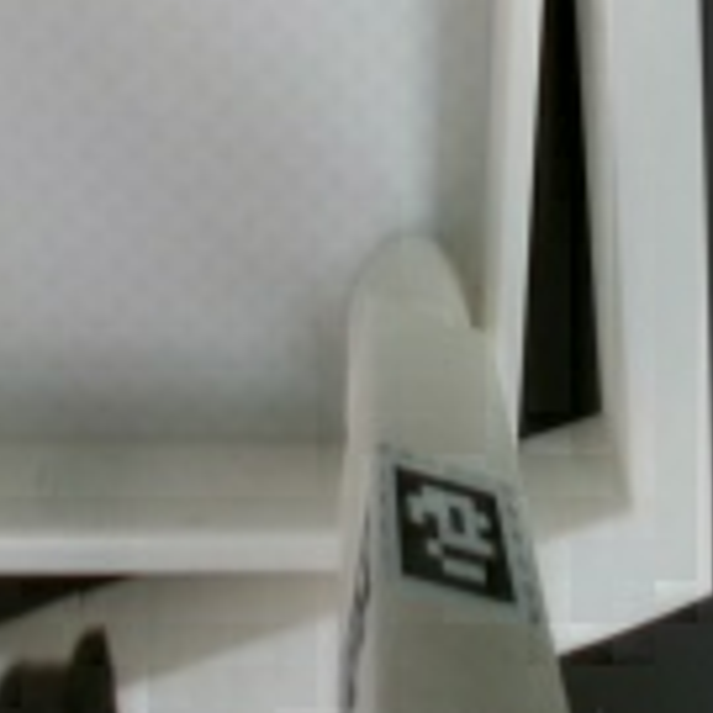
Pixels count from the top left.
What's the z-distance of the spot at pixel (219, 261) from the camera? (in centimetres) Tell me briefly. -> Close to 22.0 centimeters.
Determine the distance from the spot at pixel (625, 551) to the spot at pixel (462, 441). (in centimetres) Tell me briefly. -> My estimate is 6.8 centimeters.
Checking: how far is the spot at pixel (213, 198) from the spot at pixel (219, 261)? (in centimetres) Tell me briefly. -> Best guess: 1.0 centimeters.
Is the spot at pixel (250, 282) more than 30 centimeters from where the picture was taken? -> No.
